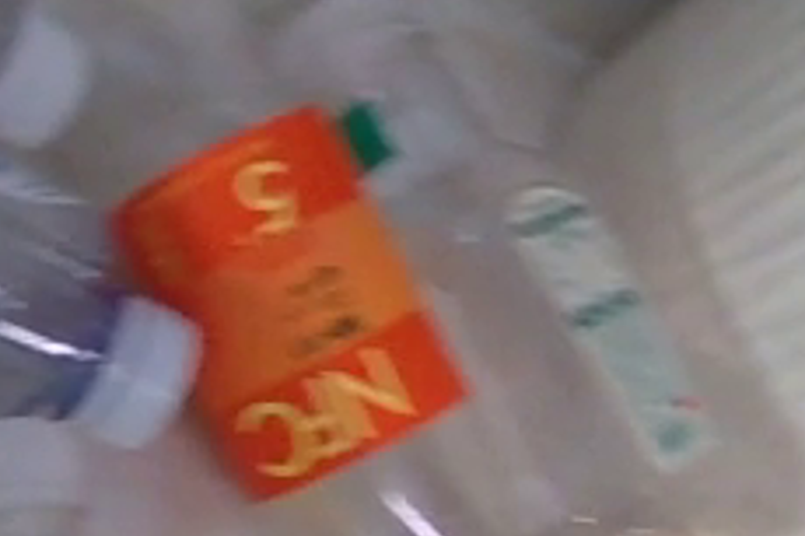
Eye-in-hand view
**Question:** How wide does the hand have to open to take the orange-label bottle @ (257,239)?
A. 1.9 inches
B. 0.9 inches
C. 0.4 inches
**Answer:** A. 1.9 inches

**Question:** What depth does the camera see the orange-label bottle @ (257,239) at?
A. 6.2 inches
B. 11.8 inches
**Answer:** B. 11.8 inches

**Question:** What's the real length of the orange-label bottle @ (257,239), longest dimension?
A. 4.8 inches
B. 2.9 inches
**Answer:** B. 2.9 inches

